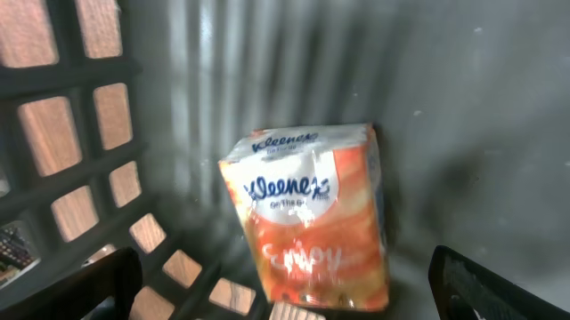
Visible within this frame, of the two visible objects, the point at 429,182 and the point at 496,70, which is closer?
the point at 496,70

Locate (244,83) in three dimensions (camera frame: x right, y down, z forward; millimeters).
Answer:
(-16, -31, 116)

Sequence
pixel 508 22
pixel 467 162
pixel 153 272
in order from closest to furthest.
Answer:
pixel 508 22
pixel 467 162
pixel 153 272

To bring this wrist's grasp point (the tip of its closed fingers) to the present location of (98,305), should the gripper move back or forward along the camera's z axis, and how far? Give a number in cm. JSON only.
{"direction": "back", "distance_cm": 1.9}

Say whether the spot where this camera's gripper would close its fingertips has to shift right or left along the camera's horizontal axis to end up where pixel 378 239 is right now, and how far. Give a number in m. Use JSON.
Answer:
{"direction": "right", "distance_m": 0.034}

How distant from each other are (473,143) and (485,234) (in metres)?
0.040

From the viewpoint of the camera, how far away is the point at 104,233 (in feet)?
0.394

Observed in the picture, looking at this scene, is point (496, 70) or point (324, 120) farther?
point (324, 120)

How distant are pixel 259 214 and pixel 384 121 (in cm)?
5.7

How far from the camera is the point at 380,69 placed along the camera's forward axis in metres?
0.100

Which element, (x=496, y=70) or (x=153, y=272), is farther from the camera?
(x=153, y=272)

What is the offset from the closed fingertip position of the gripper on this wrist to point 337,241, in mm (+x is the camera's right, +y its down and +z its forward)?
(20, -5, 8)

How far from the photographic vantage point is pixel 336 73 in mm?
104

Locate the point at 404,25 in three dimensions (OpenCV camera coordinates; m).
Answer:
(0.038, -0.043, 0.092)

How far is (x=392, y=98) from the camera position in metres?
0.103

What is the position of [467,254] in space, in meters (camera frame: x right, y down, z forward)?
(0.077, 0.040, 0.121)

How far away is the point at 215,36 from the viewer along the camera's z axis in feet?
0.364

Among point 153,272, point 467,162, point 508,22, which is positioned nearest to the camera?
point 508,22

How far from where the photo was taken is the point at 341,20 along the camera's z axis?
0.316ft

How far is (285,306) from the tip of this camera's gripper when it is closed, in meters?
0.058

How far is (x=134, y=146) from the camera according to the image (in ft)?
0.406

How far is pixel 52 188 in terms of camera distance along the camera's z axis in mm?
97

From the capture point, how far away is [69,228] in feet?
0.348

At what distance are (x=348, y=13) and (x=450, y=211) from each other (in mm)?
85

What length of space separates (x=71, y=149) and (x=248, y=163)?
0.061 m

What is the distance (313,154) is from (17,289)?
107mm

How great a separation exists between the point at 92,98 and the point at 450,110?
12.4cm
